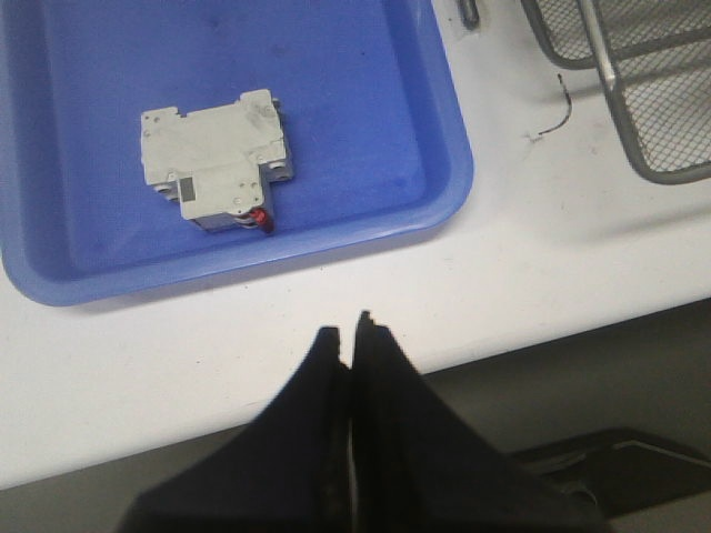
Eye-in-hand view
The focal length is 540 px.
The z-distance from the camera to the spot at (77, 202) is 12.8 in.
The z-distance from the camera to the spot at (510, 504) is 2.4 in.
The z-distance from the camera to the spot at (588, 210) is 12.6 in.
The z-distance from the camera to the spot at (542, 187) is 12.8 in.
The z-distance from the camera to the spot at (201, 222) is 11.6 in.
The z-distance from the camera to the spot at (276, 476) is 2.5 in.
